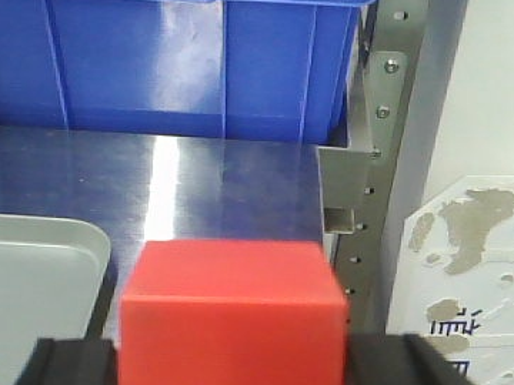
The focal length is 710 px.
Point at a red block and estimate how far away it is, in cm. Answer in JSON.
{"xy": [232, 324], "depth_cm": 10.2}
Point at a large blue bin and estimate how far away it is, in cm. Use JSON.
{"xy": [209, 23], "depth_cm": 52.0}
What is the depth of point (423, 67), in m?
0.830
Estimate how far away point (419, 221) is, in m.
0.838
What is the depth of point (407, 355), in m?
0.108
